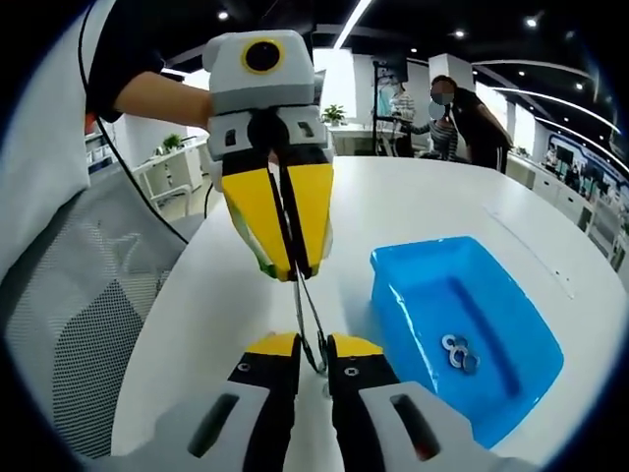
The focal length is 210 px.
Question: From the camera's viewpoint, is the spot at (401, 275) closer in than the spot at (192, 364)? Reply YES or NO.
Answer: NO.

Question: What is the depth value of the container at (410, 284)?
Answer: About 18.3 centimeters.

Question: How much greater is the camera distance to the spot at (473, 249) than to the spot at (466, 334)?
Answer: About 3.2 centimeters.

